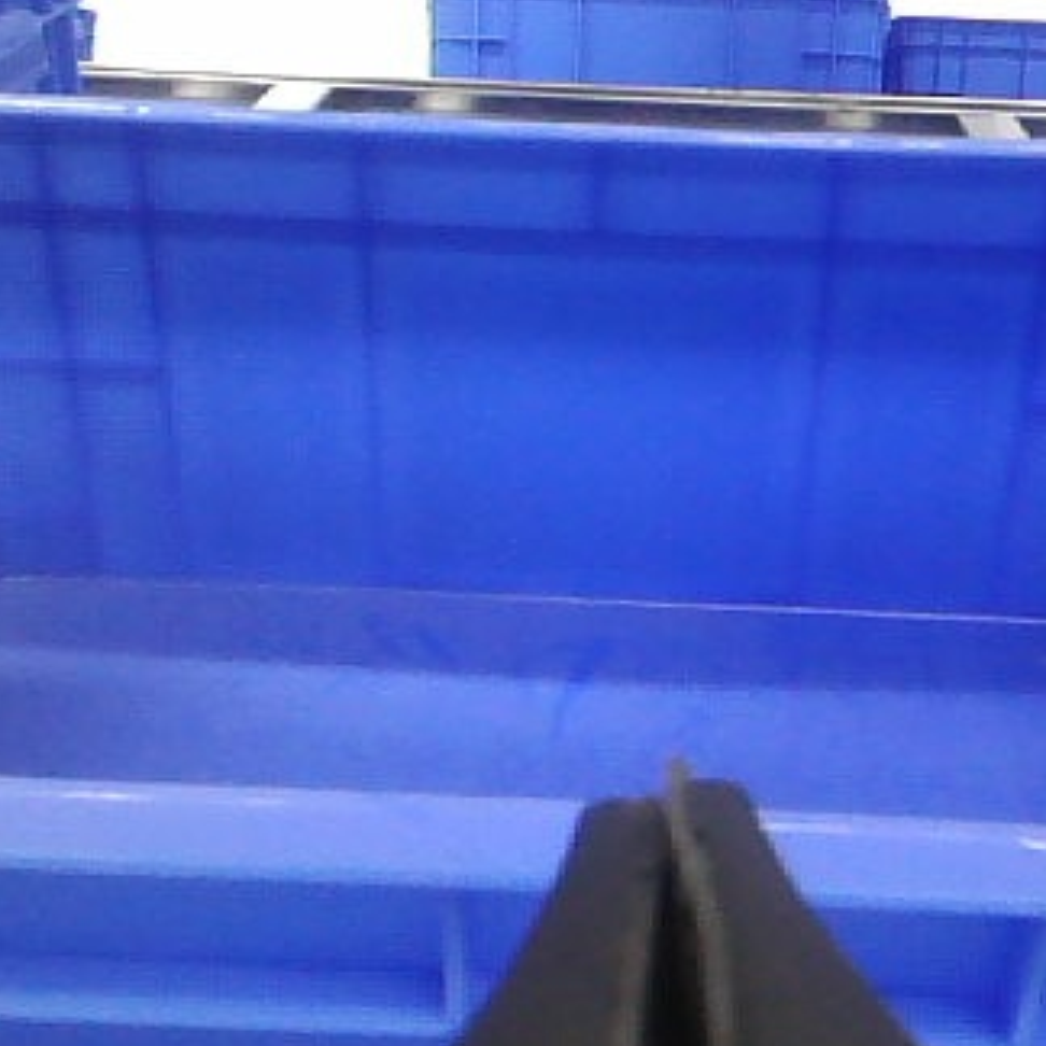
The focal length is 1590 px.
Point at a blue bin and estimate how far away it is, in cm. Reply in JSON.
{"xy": [527, 14], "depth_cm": 149.6}
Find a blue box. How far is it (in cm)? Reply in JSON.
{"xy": [992, 59], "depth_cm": 180.3}
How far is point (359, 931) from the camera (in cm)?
19.3
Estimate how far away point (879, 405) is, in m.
0.494
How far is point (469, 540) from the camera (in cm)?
51.8
